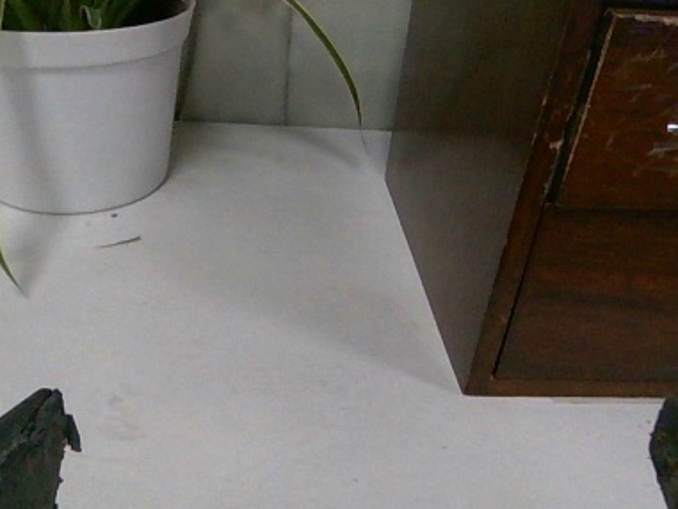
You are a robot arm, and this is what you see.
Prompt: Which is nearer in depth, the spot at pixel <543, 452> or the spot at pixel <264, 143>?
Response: The spot at pixel <543, 452>.

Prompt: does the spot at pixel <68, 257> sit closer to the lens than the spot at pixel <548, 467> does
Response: No.

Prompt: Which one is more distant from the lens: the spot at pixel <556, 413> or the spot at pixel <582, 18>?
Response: The spot at pixel <556, 413>.

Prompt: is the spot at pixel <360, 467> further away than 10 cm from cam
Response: Yes.

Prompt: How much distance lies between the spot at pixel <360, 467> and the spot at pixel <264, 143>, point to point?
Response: 37.1 cm.

